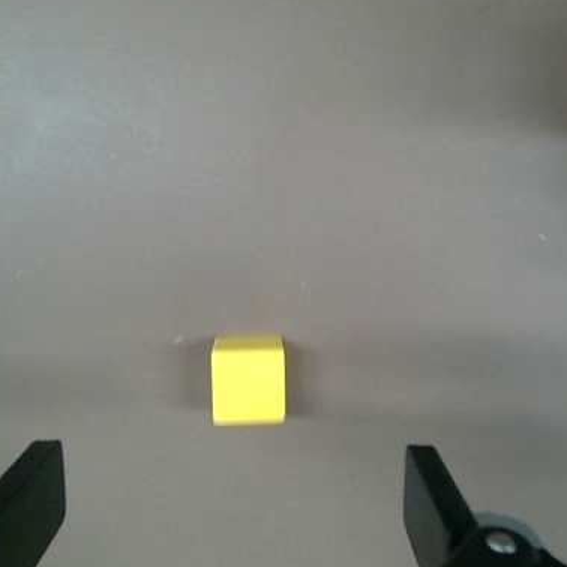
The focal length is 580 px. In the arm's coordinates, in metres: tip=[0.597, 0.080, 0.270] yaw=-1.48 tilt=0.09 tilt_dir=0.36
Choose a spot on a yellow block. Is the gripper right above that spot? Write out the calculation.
Yellow block: pixel (246, 362)
Going straight down, the gripper lands at: (269, 315)
Error right in the picture ≈ -0.013 m
Error up in the picture ≈ -0.024 m
Picture right, in the arm's axes = (cos(yaw), sin(yaw)) = (cos(-1.48), sin(-1.48)) = (0.091, -0.996)
Picture up, in the arm's axes = (-sin(yaw), cos(yaw)) = (0.996, 0.091)
Move = error right × picture right + error up × picture up = -0.013 × (0.091, -0.996) + (-0.024) × (0.996, 0.091) = (-0.025, 0.011) m
New position = tip + move = (0.597, 0.080) + (-0.025, 0.011) = (0.572, 0.091) m
Length of the move = √((-0.025)² + 0.011²) = 0.027 m
Lined up (within 0.02 m)? 0.027 ≥ 0.02, so no
